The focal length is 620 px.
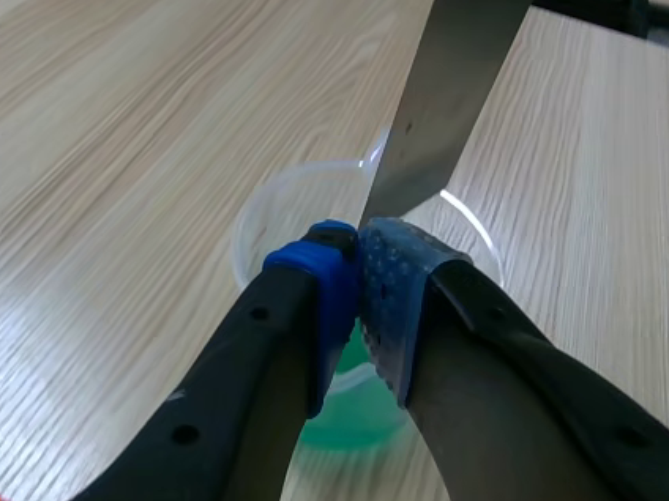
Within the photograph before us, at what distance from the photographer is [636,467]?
0.209 feet

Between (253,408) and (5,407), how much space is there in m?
0.217

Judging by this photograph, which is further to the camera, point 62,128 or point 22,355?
point 62,128

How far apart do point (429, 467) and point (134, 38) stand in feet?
1.125

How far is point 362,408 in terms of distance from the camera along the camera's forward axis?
23.0 cm

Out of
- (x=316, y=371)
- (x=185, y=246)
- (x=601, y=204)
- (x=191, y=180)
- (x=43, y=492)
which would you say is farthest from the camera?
(x=601, y=204)

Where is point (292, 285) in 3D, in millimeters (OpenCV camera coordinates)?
(-7, 6, 100)

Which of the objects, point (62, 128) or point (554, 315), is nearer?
point (554, 315)

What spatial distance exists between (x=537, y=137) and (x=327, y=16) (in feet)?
0.625

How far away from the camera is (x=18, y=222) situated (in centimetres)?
30.7

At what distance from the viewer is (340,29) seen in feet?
1.554

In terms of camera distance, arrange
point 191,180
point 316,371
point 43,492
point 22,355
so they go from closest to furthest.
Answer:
point 316,371, point 43,492, point 22,355, point 191,180

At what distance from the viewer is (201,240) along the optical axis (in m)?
0.318

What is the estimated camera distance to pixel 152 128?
0.368 meters

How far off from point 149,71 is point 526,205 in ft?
0.844

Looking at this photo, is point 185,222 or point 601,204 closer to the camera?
point 185,222

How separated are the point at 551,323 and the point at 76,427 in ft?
0.744

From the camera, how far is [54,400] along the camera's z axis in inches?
9.89

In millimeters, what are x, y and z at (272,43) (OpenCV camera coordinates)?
(-46, -153, 448)

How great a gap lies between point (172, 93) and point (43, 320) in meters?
0.180

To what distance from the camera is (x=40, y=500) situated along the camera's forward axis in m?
0.227

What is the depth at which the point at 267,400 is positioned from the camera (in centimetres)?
8.0

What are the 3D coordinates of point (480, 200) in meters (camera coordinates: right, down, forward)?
(0.086, -0.030, 0.370)
